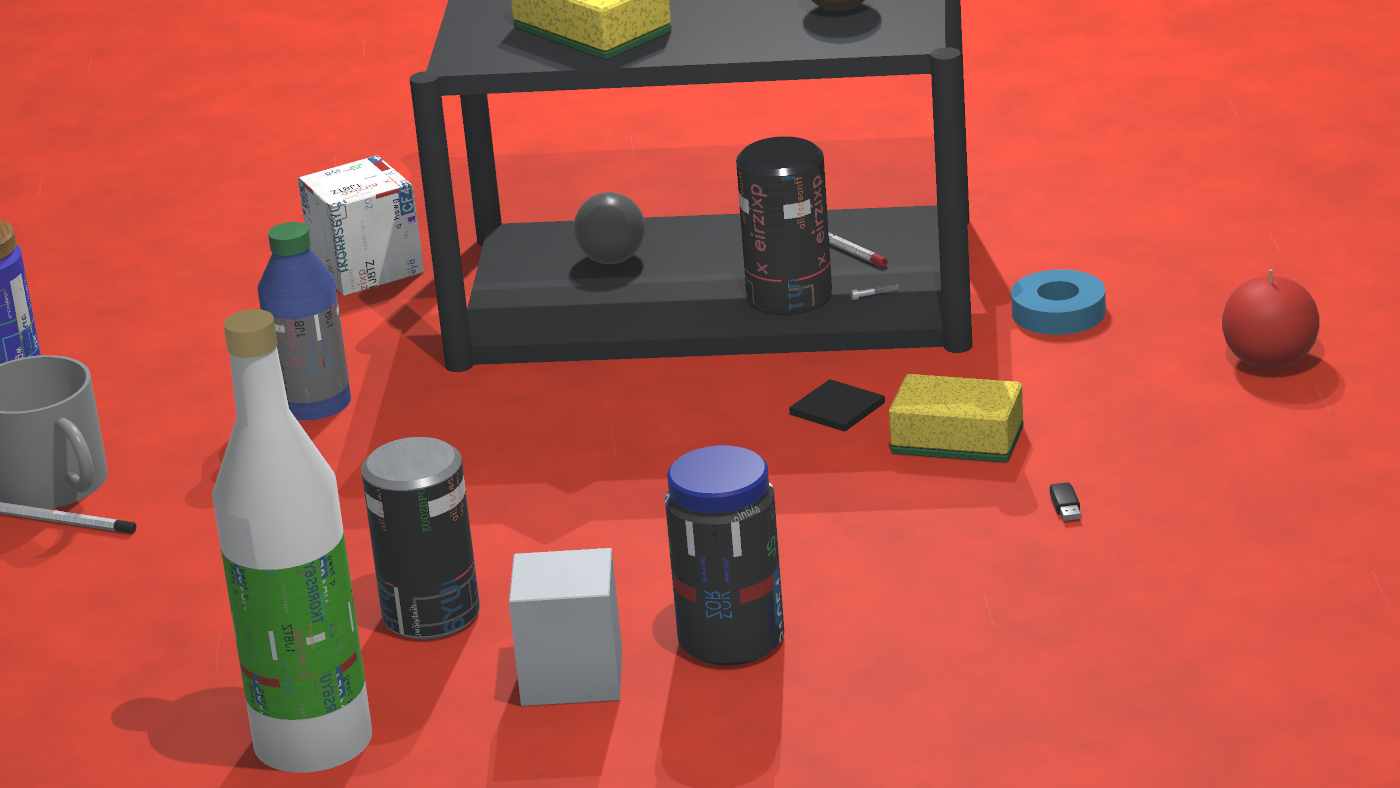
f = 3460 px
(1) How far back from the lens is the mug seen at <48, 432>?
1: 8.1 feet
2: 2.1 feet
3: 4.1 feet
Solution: 1
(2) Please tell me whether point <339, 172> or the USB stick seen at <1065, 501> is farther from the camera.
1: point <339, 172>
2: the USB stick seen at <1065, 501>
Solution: 1
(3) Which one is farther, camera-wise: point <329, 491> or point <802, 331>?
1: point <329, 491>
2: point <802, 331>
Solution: 2
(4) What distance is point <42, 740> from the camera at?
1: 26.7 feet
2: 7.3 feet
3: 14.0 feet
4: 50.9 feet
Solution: 2
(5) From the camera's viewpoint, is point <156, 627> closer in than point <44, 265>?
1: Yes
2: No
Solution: 1
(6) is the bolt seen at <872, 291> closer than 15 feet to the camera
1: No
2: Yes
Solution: 2
